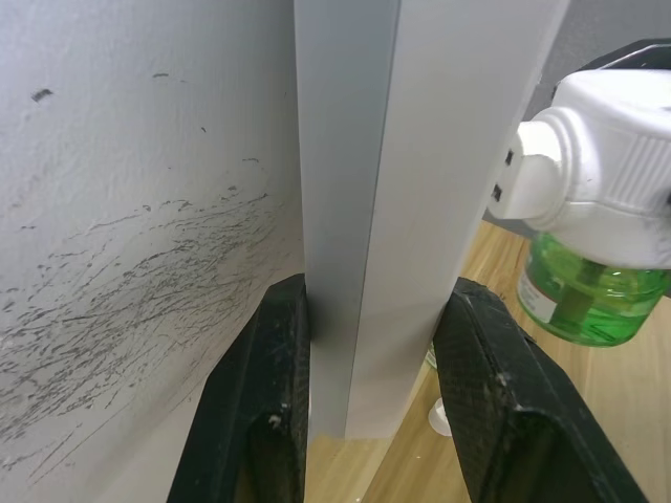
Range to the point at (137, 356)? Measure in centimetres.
9.6 centimetres
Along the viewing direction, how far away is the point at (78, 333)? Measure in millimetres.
80 millimetres
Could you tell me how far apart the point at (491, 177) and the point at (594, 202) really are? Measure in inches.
2.2 inches
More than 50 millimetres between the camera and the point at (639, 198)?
yep
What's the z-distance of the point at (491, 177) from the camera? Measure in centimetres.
6.2 centimetres
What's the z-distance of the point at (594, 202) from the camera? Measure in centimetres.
10.0 centimetres
